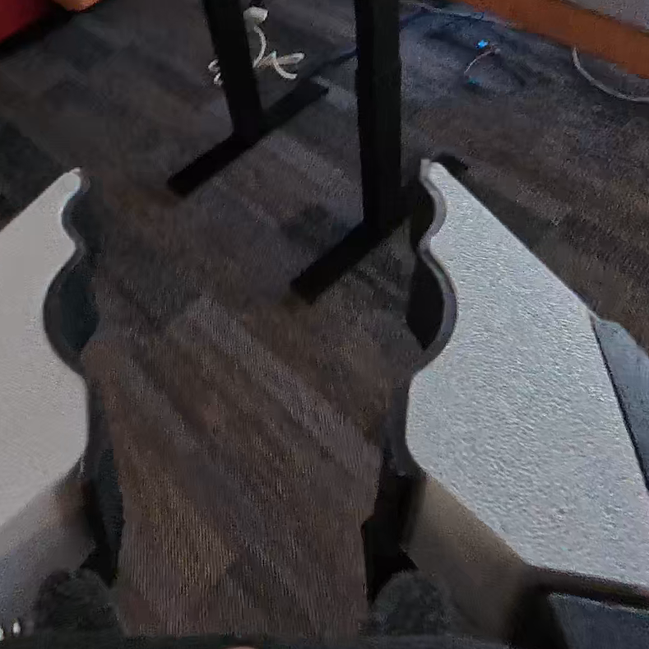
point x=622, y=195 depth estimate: 65 inches
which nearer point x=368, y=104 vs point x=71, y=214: point x=71, y=214
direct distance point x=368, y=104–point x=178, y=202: 28 inches
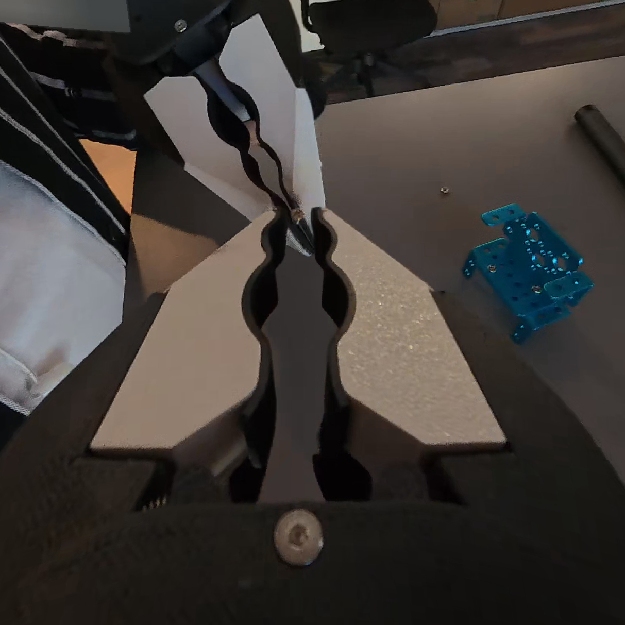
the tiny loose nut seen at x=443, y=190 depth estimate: 12 inches
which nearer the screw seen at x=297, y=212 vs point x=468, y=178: the screw seen at x=297, y=212
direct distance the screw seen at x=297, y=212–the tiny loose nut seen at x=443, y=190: 8 inches
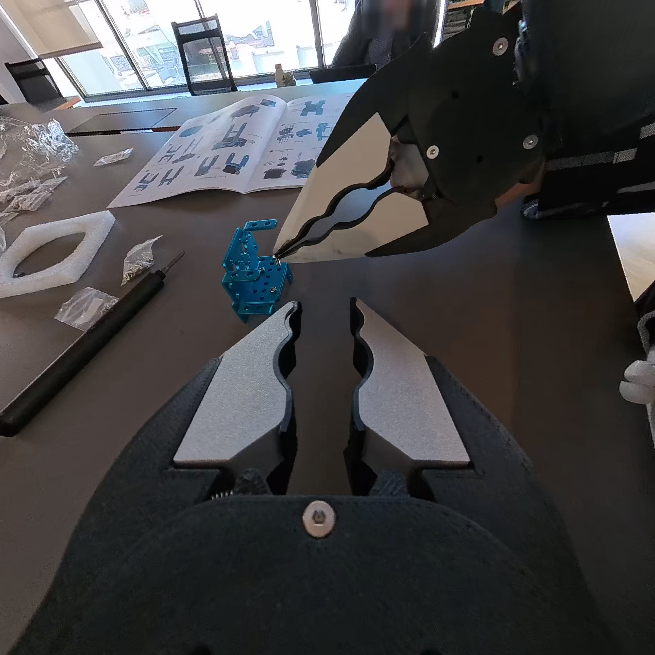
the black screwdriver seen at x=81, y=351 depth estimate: 8 inches
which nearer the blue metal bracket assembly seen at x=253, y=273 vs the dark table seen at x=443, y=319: the blue metal bracket assembly
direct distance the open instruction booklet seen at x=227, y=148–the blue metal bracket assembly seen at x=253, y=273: 13 inches
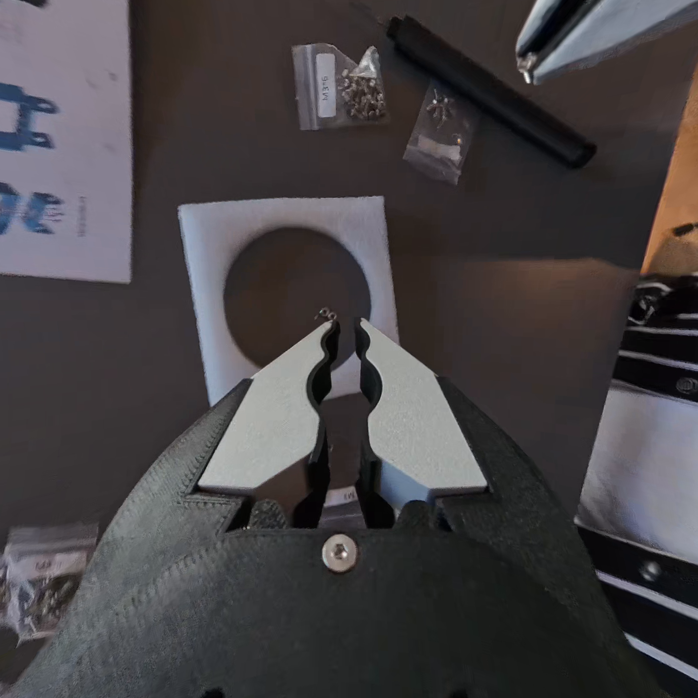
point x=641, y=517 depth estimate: 9 inches
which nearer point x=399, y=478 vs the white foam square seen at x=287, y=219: point x=399, y=478
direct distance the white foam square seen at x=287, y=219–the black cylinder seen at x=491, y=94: 6 inches
